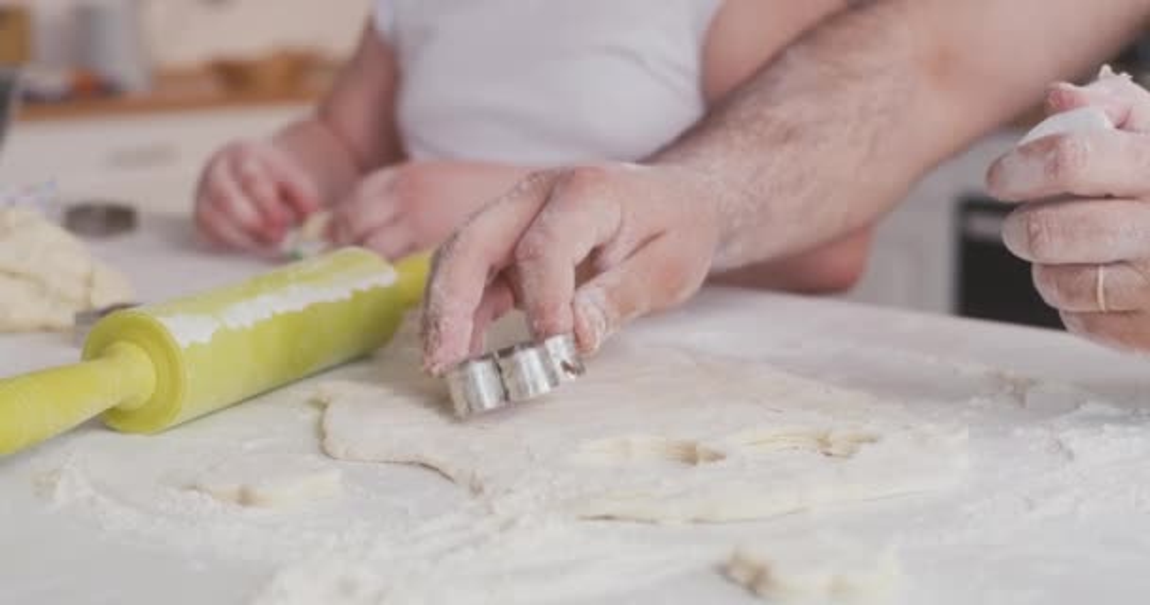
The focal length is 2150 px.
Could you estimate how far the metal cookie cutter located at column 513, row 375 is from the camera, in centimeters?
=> 98.6
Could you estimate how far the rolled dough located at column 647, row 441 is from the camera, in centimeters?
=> 96.5
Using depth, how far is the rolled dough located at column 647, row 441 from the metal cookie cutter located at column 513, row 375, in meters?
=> 0.071
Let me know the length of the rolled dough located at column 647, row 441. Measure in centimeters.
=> 28.7
